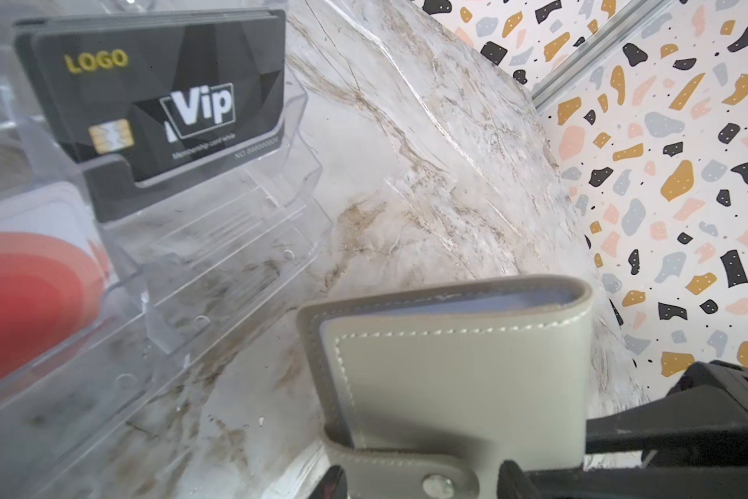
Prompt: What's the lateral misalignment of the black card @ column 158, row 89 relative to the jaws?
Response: Left 8.6 cm

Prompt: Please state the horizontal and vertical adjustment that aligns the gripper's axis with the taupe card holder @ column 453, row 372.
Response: Right 0.8 cm; up 2.9 cm

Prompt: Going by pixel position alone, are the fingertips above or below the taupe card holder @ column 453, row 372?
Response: Below

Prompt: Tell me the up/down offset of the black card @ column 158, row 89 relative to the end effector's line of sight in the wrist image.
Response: Up 9.2 cm

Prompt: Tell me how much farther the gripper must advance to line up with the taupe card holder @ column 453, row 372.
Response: Roughly 0.8 cm

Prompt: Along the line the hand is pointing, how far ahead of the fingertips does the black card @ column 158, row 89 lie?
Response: Roughly 6.4 cm

